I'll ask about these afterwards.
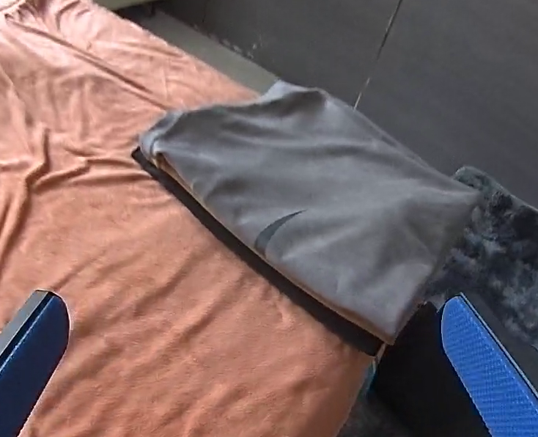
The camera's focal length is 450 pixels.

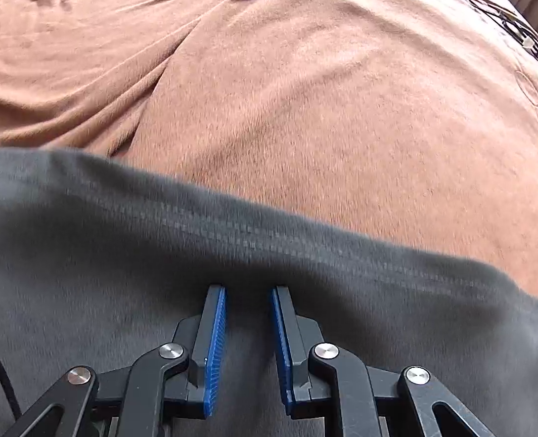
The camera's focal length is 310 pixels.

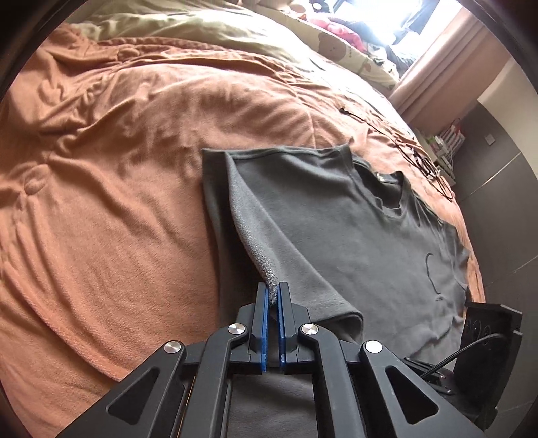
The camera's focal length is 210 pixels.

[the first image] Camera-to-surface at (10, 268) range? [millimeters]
373 mm
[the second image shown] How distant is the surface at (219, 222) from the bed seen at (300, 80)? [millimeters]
99 mm
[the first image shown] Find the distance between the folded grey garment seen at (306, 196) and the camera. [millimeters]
470 mm
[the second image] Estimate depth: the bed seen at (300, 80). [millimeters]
168 mm
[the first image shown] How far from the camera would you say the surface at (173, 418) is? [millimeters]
333 mm
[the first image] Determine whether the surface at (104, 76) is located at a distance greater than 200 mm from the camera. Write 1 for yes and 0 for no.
1
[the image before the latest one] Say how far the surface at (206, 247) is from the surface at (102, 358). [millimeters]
65 mm
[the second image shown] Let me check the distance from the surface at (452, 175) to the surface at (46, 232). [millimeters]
228 mm
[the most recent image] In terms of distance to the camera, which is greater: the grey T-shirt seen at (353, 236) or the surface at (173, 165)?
the grey T-shirt seen at (353, 236)
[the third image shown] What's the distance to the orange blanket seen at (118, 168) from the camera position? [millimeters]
177 mm
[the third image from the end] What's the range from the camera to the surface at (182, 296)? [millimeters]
411 mm
